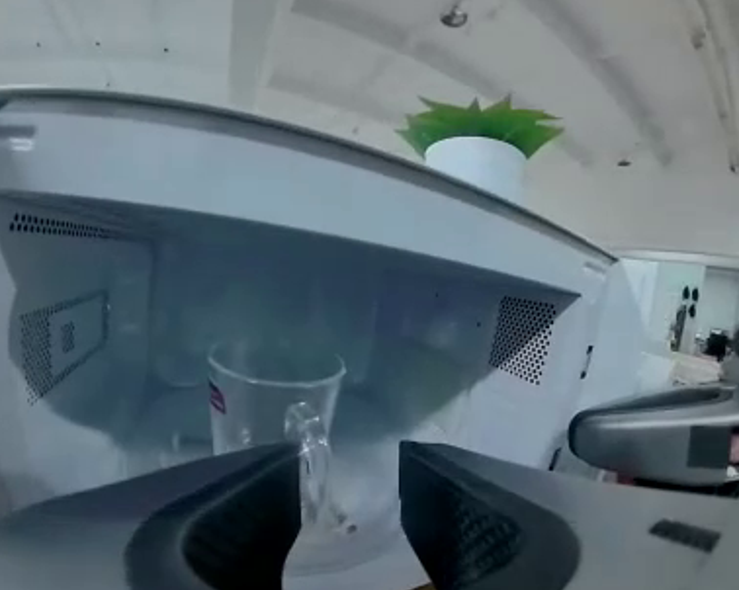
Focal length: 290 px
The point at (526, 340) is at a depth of 0.20 metres.
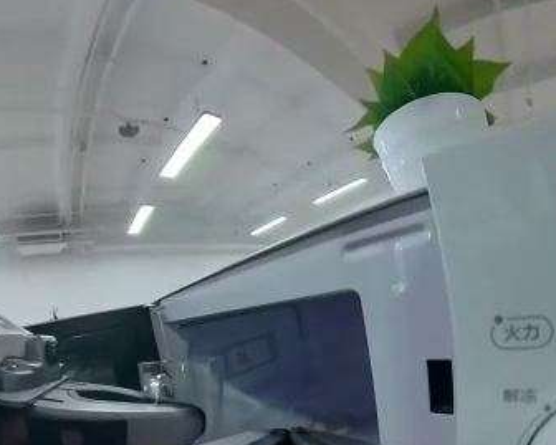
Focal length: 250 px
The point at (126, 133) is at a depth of 2.47 metres.
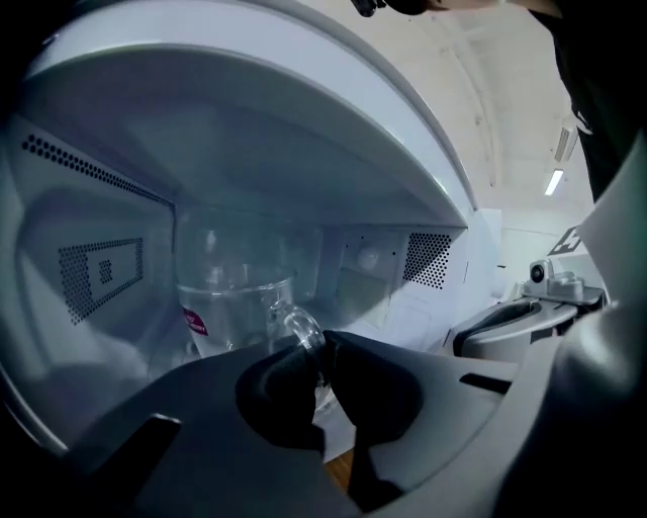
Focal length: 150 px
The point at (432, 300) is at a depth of 0.15 metres.
